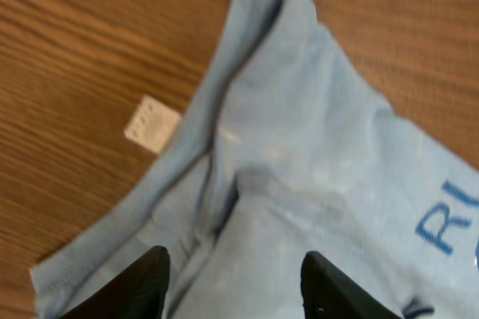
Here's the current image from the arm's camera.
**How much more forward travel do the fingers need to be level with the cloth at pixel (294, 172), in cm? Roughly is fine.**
8

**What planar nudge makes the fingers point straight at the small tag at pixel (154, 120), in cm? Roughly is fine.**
5 to the left, 2 up

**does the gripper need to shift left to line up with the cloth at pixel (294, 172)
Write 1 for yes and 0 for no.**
0

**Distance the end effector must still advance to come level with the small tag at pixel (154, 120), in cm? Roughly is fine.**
9

